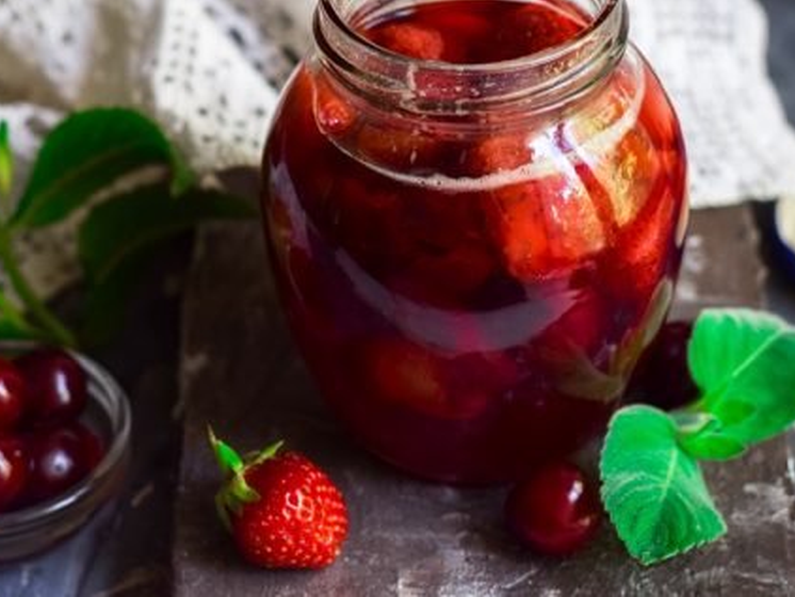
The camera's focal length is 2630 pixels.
closer one? the mint sprig at (2, 225) / the red strawberry at (279, 507)
the red strawberry
Which one's nearer, pixel (66, 176) or the glass jar at (471, 193)?
the glass jar at (471, 193)
What depth does the camera see the dark red cherry at (554, 509) at? Round it.
about 56 cm
From this vantage point, how far off is pixel (245, 356)? Round it.
about 63 cm
What's the depth to pixel (55, 12)? Round it.
about 69 cm
